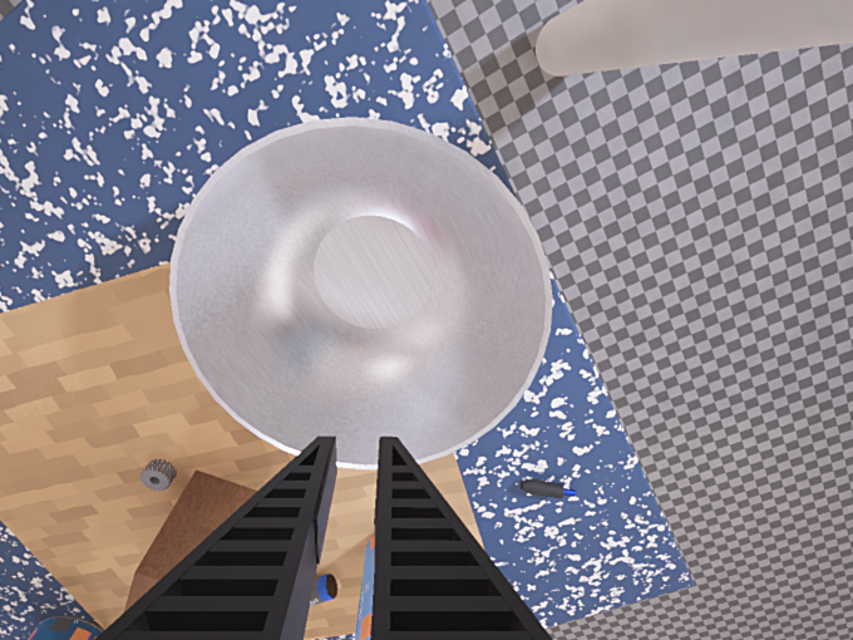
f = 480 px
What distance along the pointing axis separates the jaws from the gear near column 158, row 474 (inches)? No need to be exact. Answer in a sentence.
The along-axis distance from the fingertips to the gear near column 158, row 474 works out to 8in.
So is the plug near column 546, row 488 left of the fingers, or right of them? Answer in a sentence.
The side of the gripper that the plug near column 546, row 488 is on is the right.
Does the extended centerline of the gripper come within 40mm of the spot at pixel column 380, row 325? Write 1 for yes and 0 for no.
1
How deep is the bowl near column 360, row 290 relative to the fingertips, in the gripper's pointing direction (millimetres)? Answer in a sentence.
In the pointing direction, the distance still to close between the jaws and the bowl near column 360, row 290 is 174mm.
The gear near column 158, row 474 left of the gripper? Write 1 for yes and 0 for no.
1
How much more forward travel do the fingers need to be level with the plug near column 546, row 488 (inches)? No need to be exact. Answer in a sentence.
The plug near column 546, row 488 lies ahead of the gripper tips, along the gripper axis, by 7in.
